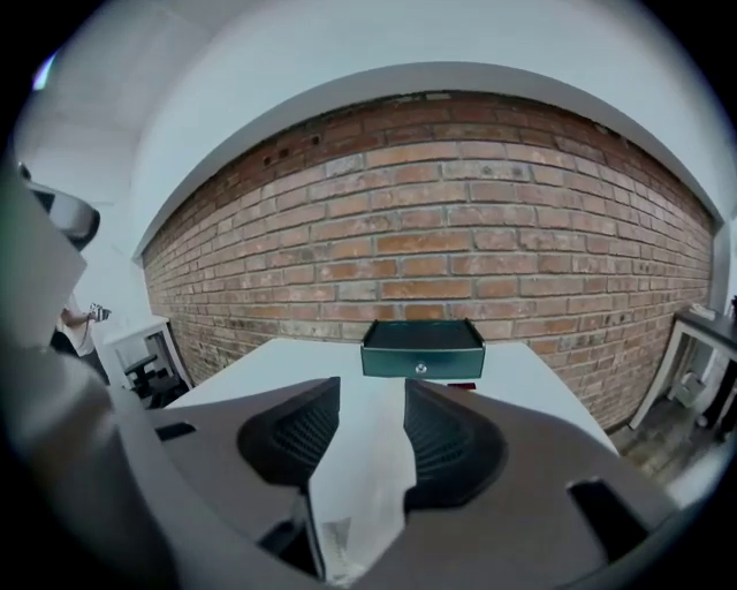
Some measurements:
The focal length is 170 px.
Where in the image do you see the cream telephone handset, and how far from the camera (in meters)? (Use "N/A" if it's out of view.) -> N/A
distance from camera to point x=430, y=164? Answer in meters. Number only. -> 0.36
camera to the brick wall at x=461, y=229 distance pls
Answer in meters. Number only. (Use "N/A" if it's out of view.) -> 0.38
